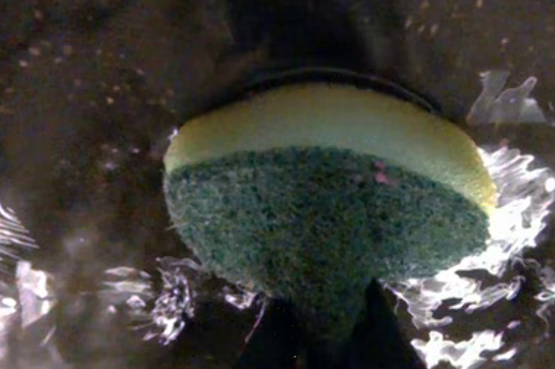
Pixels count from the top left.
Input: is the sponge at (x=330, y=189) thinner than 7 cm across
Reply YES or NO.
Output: YES
